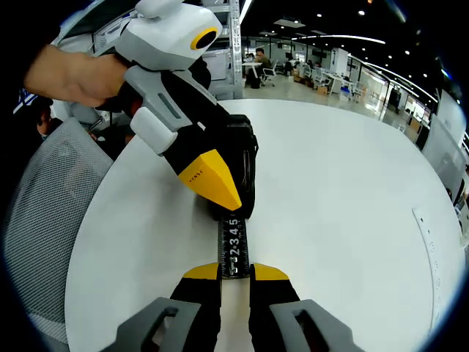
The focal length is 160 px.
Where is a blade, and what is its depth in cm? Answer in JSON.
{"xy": [233, 246], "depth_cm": 12.0}
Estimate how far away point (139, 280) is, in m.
0.112
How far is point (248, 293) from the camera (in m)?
0.108
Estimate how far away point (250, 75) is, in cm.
309.9
